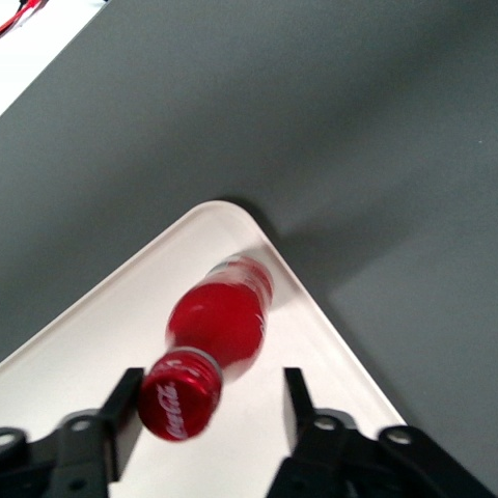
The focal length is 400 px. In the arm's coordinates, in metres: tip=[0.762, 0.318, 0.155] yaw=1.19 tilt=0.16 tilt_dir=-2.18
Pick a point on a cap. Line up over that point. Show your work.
Cap: at (178, 394)
Going straight down, the gripper lands at: (208, 386)
Gap right in the image ≈ -0.002 m
Gap up in the image ≈ 0.011 m
Image right, in the arm's axes = (cos(yaw), sin(yaw)) = (cos(1.19), sin(1.19)) = (0.372, 0.928)
Image up, in the arm's axes = (-sin(yaw), cos(yaw)) = (-0.928, 0.372)
Move = gap right × image right + gap up × image up = -0.002 × (0.372, 0.928) + 0.011 × (-0.928, 0.372) = (-0.011, 0.002) m
Target = tip + move = (0.762, 0.318) + (-0.011, 0.002) = (0.751, 0.320) m
Distance to move = √((-0.011)² + 0.002²) = 0.011 m
Lined up already (within 0.02 m)? 0.011 < 0.02, so yes
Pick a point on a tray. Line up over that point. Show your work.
Tray: at (63, 374)
Going straight down, the gripper lands at: (208, 386)
Gap right in the image ≈ -0.162 m
Gap up in the image ≈ -0.066 m (measured parallel to the ground, though from here the point appears above the landing spot)
Image right, in the arm's axes = (cos(yaw), sin(yaw)) = (cos(1.19), sin(1.19)) = (0.372, 0.928)
Image up, in the arm's axes = (-sin(yaw), cos(yaw)) = (-0.928, 0.372)
Move = gap right × image right + gap up × image up = -0.162 × (0.372, 0.928) + (-0.066) × (-0.928, 0.372) = (0.001, -0.175) m
Target = tip + move = (0.762, 0.318) + (0.001, -0.175) = (0.763, 0.143) m
Distance to move = √(0.001² + (-0.175)²) = 0.175 m
Lined up already (within 0.02 m)? 0.175 ≥ 0.02, so no
